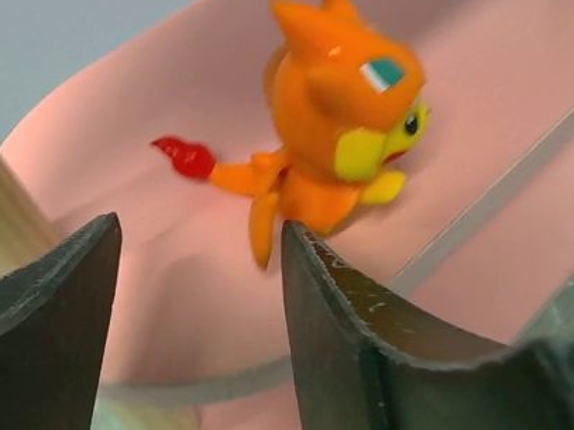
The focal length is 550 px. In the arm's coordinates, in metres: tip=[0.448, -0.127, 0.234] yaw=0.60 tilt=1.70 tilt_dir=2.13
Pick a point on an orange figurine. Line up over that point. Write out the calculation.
Orange figurine: at (343, 114)
Going straight down, the gripper lands at: (218, 276)
Error right in the picture ≈ 0.043 m
Error up in the picture ≈ 0.011 m
Picture right, in the arm's axes = (cos(yaw), sin(yaw)) = (cos(0.60), sin(0.60)) = (0.825, 0.565)
Picture up, in the arm's axes = (-sin(yaw), cos(yaw)) = (-0.565, 0.825)
Move = error right × picture right + error up × picture up = 0.043 × (0.825, 0.565) + 0.011 × (-0.565, 0.825) = (0.029, 0.033) m
New position = tip + move = (0.448, -0.127) + (0.029, 0.033) = (0.477, -0.094) m
Length of the move = √(0.029² + 0.033²) = 0.044 m
Lined up before the move (within 0.02 m)? 0.044 ≥ 0.02, so no
